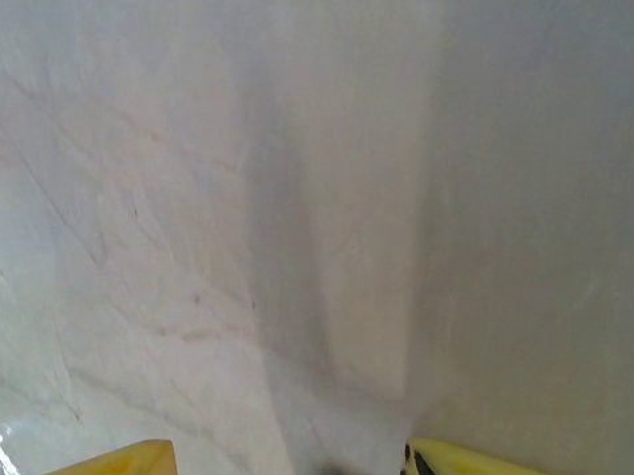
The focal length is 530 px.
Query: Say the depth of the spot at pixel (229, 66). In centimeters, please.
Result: ~9.1 centimeters
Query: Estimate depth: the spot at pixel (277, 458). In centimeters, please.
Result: ~11.2 centimeters
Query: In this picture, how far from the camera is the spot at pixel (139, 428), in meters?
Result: ~0.145 meters
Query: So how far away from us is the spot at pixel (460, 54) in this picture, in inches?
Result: ~2.7 inches
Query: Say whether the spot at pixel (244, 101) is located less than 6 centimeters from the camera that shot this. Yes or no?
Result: no
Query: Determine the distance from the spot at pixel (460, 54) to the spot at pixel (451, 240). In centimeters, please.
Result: ~2.5 centimeters
